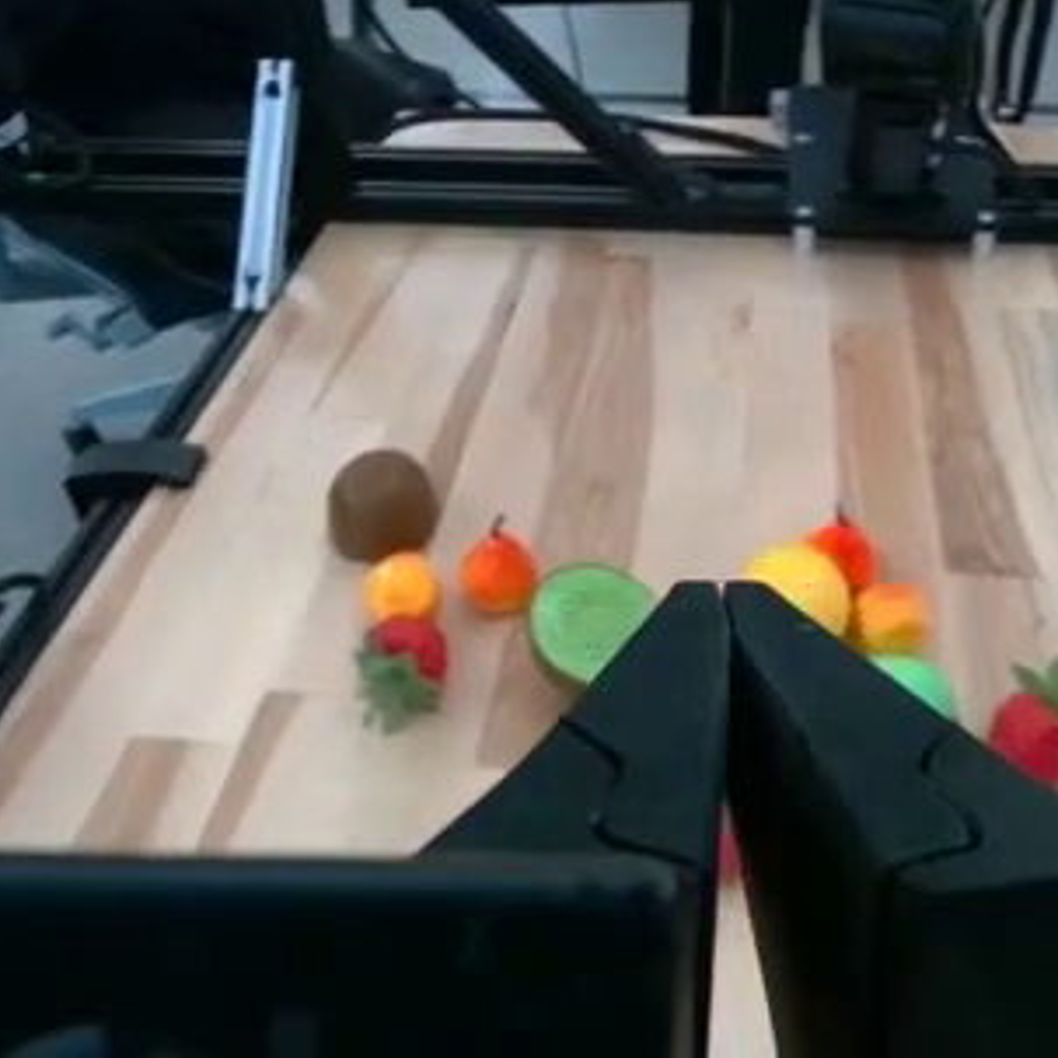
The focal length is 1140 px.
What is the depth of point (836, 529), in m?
0.458
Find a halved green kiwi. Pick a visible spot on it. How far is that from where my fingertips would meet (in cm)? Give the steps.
Where the fingertips would meet: pixel (725, 628), depth ≈ 10.9 cm
Halved green kiwi: pixel (595, 602), depth ≈ 42.2 cm
Ahead = object depth − fingertip depth = 42.2 − 10.9 = 31.3 cm
Right of the fingertips ≈ -1.8 cm
Down from the fingertips ≈ 4.3 cm
Distance = √(ahead² + right² + down²) = √(31.3² + (-1.8)² + 4.3²) = 31.6 cm
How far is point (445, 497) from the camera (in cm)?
52.4
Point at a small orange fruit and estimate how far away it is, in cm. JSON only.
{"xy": [399, 581], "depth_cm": 44.4}
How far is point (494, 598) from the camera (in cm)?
45.5
